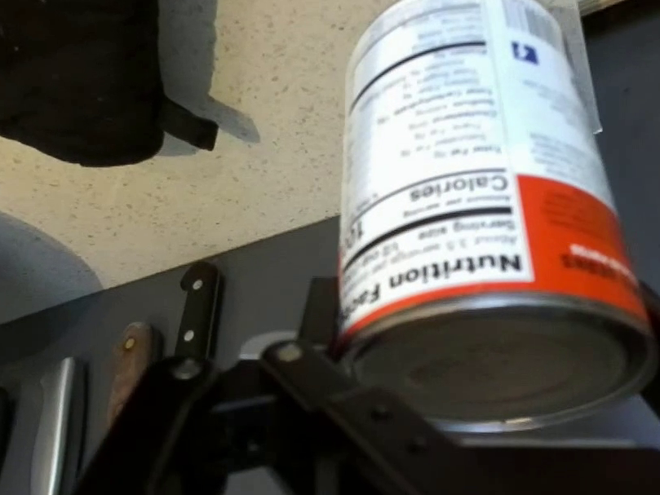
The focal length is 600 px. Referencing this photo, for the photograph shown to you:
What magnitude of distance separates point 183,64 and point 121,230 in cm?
15.0

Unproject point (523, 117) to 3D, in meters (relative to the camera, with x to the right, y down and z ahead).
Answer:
(0.046, -0.031, 0.141)

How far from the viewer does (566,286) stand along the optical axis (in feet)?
0.380

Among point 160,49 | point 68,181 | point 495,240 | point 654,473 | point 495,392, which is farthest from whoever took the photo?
point 68,181

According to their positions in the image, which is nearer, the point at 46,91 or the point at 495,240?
the point at 495,240

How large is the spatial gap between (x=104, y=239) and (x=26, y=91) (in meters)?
0.167

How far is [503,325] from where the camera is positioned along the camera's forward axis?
0.399ft

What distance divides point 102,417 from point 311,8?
0.286 meters

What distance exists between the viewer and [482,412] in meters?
0.158

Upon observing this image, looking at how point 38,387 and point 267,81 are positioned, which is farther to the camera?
point 38,387

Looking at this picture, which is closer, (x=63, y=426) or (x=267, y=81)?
(x=267, y=81)

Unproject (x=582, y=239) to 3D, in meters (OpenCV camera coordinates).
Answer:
(0.053, -0.002, 0.124)

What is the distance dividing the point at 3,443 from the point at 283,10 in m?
0.348

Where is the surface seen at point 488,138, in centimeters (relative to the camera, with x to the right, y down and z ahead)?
(3.7, -2.5, 13.6)

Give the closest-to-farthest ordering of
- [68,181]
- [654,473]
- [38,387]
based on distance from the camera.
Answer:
1. [654,473]
2. [68,181]
3. [38,387]

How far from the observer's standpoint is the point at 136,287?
1.482 feet

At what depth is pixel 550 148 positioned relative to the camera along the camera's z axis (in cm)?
13.7

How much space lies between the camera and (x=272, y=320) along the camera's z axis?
1.241 feet

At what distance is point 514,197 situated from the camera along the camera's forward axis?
12.7cm

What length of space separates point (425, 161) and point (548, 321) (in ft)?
0.149

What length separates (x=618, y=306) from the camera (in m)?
0.119

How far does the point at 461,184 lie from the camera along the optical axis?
0.429ft

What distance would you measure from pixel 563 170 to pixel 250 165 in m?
0.245
